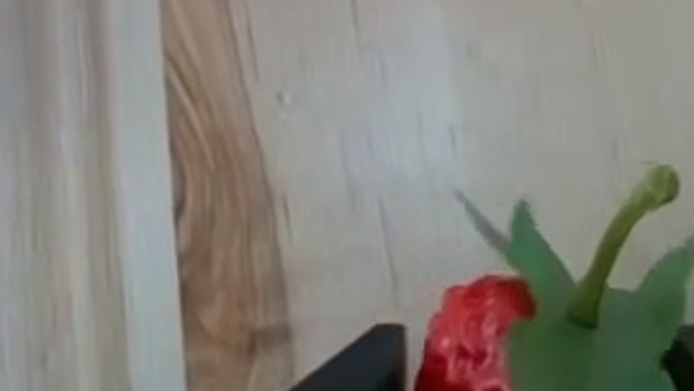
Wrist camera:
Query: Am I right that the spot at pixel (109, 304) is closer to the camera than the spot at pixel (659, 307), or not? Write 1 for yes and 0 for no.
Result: 0
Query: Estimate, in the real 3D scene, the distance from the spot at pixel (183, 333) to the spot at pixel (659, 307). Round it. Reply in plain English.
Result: It's about 6 cm.
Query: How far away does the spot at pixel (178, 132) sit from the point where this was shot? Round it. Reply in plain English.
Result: I'd say 13 cm.
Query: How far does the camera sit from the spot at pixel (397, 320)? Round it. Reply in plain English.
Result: The spot at pixel (397, 320) sits about 11 cm away.
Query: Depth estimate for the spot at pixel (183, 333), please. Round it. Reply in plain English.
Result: That's 12 cm.
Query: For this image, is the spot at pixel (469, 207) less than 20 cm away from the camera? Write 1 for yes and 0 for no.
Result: 1
